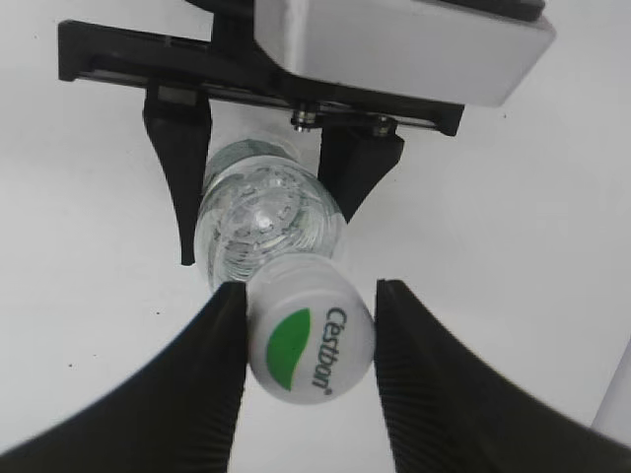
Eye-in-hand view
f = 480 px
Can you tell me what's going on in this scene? A clear bottle with a white cap is seen from above over a pale surface. Dark gripper fingers reach in from the bottom edge, while another black gripper with a whitish body is around the bottle from the top.
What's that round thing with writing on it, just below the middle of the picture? A white bottle cap
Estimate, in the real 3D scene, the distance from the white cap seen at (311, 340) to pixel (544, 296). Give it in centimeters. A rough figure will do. 28
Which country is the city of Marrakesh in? Marrakesh is in Morocco.
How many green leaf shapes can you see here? One
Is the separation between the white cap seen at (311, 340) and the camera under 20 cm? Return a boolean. True
